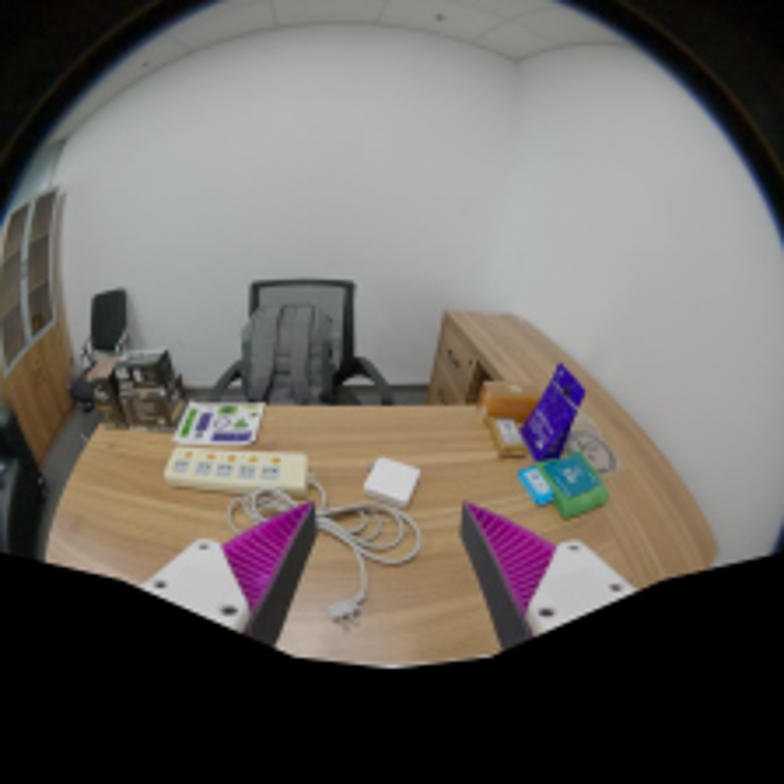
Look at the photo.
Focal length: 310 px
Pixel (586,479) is 0.030 meters above the table.
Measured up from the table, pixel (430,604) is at 0.000 meters.
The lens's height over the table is 0.419 meters.
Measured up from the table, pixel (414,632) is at 0.000 meters.
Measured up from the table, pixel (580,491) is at 0.028 meters.
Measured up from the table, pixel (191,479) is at 0.032 meters.
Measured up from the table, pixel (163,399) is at 0.086 meters.
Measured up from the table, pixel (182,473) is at 0.035 meters.
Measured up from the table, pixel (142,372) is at 0.146 meters.
